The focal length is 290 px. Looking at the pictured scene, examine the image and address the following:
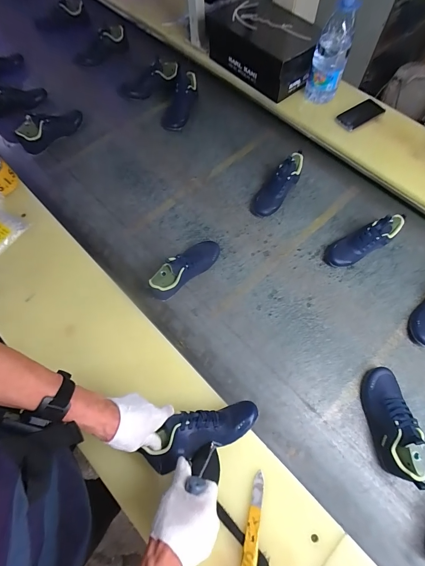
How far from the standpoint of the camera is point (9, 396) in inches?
13.25

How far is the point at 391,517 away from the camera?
0.531 metres

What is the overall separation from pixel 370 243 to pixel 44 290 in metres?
0.852

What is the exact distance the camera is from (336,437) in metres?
0.594

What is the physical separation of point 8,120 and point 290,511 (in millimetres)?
1407

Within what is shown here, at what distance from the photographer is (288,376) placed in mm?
652

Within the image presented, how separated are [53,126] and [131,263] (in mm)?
570

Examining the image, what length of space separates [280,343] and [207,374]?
193 mm

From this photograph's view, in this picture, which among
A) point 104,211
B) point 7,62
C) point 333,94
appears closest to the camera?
point 104,211

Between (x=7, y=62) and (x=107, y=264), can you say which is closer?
(x=107, y=264)

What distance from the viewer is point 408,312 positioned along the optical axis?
0.725 metres

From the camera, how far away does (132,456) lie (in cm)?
54.6

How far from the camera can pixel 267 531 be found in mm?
483

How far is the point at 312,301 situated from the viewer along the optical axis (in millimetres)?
738

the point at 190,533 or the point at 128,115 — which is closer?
the point at 190,533

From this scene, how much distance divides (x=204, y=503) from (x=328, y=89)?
1.204m

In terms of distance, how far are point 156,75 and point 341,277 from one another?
0.949 metres

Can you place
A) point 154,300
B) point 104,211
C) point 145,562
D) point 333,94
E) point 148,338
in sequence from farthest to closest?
point 333,94 > point 104,211 > point 154,300 > point 148,338 > point 145,562

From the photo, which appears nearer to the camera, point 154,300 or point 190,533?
point 190,533

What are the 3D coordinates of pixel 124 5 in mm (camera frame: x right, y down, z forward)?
(-355, -1134, 1273)

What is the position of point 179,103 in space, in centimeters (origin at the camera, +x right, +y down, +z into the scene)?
(-11.3, -61.7, 104.0)

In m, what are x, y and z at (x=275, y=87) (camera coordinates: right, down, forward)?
(0.210, -0.643, 0.992)

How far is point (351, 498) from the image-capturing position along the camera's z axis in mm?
544
